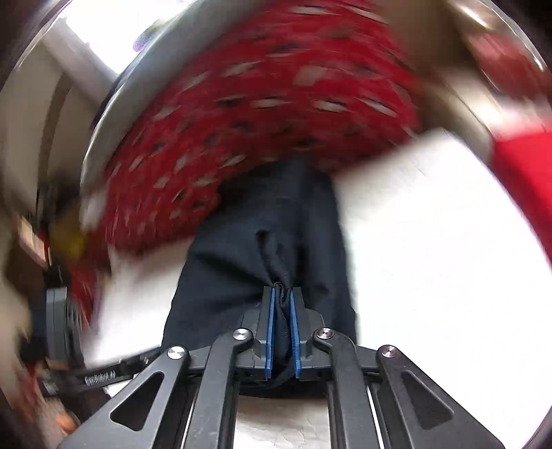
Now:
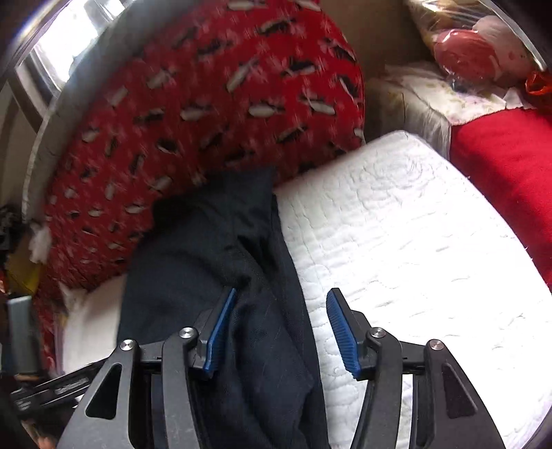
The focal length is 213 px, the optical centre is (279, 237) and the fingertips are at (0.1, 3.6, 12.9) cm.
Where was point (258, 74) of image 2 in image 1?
[325, 74]
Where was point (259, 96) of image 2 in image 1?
[325, 93]
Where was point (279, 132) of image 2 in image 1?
[342, 126]
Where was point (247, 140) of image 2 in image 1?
[315, 130]
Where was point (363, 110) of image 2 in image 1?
[414, 114]
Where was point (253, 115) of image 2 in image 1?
[320, 109]
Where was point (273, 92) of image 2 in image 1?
[337, 91]
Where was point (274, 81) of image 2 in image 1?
[339, 81]
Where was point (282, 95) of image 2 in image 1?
[345, 94]
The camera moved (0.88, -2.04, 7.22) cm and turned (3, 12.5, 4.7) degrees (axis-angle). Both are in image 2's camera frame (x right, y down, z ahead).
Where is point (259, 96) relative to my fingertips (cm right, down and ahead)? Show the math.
In image 1: (325, 93)
Lens distortion: too large to triangulate
Depth by eye ≈ 18.2 cm
Right of the camera ≈ -2.1 cm
Down from the camera ≈ -14.3 cm
Offset = (right, down, depth) − fingertips = (-2.1, -14.3, 18.2) − (0.1, 3.6, 12.9) = (-2.2, -17.9, 5.3) cm
If I closed now, would that point be between the fingertips? no
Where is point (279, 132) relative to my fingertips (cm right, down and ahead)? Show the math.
In image 1: (342, 126)
Lens distortion: too large to triangulate
Depth by eye ≈ 21.3 cm
Right of the camera ≈ 0.0 cm
Down from the camera ≈ -11.4 cm
Offset = (right, down, depth) − fingertips = (0.0, -11.4, 21.3) − (0.1, 3.6, 12.9) = (-0.1, -15.0, 8.4) cm
If I closed now, would that point be between the fingertips? no
